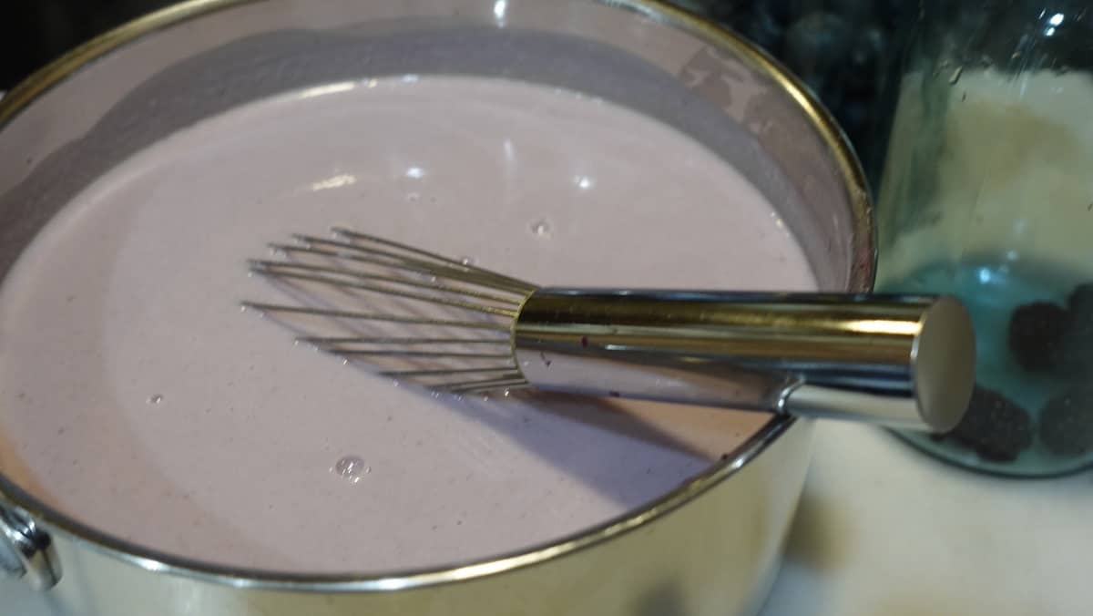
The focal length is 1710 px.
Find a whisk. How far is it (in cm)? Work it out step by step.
Pixel: (621, 337)
Edge pixels: (244, 304), (971, 375)
Span in pixels = sqrt((971 - 244)^2 + (375 - 304)^2) = 730 px
Real span: about 19.0 cm
Depth = focal length * real span / span in pixels = 1710 * 19.0 / 730 = 44.5 cm
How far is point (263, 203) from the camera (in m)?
0.610
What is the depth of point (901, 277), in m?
0.593
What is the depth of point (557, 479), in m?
0.503
